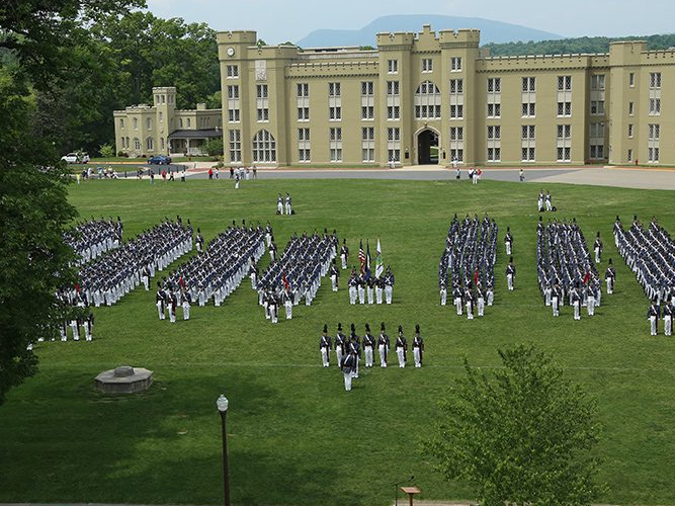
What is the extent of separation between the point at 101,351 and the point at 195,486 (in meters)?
11.1

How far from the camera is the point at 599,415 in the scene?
2076cm

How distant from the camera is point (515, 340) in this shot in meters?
27.6

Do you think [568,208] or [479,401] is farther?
[568,208]

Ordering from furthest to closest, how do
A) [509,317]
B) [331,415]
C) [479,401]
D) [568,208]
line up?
1. [568,208]
2. [509,317]
3. [331,415]
4. [479,401]

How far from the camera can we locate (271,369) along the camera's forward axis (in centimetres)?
2533

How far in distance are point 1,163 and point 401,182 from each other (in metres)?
51.3

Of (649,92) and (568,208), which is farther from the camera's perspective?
(649,92)

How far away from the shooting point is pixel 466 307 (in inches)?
1233

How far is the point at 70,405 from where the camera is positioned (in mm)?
22983

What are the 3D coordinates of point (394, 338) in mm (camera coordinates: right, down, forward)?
(1686, 2547, 28461)

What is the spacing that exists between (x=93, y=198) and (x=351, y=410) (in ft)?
153

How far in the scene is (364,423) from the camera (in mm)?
20879

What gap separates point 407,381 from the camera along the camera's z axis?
23938 millimetres

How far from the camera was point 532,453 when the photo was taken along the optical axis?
14.4 meters

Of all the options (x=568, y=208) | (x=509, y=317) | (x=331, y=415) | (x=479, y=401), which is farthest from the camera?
(x=568, y=208)

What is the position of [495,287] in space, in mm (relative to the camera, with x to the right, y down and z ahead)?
(5800, 1285, 35226)

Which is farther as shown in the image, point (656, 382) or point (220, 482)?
point (656, 382)

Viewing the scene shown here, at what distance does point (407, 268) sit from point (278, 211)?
16156 millimetres

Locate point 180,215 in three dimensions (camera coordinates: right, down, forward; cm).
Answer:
(-915, -221, 5562)

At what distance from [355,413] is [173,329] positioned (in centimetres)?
1068

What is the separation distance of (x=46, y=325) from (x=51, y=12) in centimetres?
618

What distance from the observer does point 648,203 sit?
52.9m
